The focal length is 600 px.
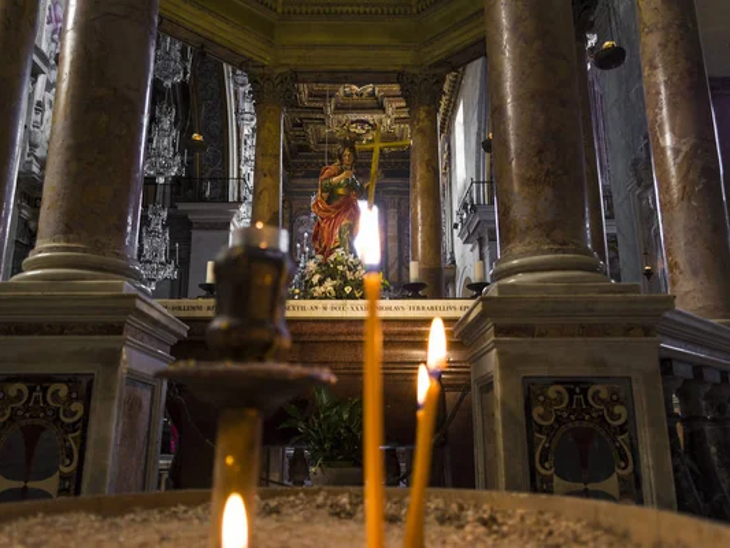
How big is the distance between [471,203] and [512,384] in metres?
12.7

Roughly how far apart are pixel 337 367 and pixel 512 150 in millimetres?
2156

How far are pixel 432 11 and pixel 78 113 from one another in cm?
773

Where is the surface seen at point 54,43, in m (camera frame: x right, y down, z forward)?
(-6.04, -4.49, 11.61)

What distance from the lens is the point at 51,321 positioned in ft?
9.95

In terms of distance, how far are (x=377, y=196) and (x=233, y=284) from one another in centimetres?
1998

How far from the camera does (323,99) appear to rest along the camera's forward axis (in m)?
17.4

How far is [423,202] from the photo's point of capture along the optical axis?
9.41 meters

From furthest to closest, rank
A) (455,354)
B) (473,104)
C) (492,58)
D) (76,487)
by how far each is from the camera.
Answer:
1. (473,104)
2. (455,354)
3. (492,58)
4. (76,487)

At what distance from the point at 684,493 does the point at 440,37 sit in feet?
27.2

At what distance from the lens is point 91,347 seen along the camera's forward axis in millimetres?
2995

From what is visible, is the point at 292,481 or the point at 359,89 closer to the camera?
the point at 292,481

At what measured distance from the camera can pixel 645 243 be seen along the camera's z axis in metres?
10.3

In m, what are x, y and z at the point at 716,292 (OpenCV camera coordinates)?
(2.91, 0.15, 4.96)

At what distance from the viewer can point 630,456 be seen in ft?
9.56

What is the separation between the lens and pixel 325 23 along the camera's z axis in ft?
32.6

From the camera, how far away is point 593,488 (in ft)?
9.45

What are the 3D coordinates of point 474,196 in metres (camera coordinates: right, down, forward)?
(2.86, -2.02, 15.63)

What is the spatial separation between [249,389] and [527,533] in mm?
671

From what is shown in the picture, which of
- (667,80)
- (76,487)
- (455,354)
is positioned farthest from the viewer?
(667,80)

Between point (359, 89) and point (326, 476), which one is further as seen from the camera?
point (359, 89)

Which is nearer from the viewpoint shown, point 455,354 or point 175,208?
point 455,354

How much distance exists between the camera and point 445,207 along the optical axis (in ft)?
68.4
